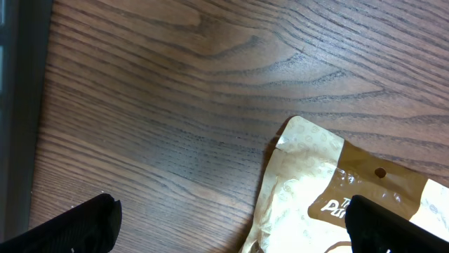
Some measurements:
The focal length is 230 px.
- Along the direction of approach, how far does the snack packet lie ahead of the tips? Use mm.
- 73 millimetres
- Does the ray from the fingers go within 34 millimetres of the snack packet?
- no
